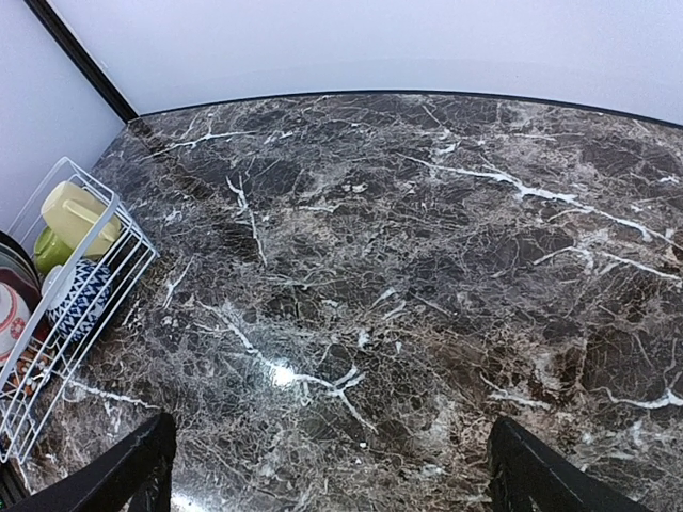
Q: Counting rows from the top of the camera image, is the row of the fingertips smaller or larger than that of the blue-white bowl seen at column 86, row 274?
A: larger
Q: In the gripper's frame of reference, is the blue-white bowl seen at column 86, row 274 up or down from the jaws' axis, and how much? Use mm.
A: down 95 mm
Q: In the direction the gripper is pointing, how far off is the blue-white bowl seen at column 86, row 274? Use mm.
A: 269 mm
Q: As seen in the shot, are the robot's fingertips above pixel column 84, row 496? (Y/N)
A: Y
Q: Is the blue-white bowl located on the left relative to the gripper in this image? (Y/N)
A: Y
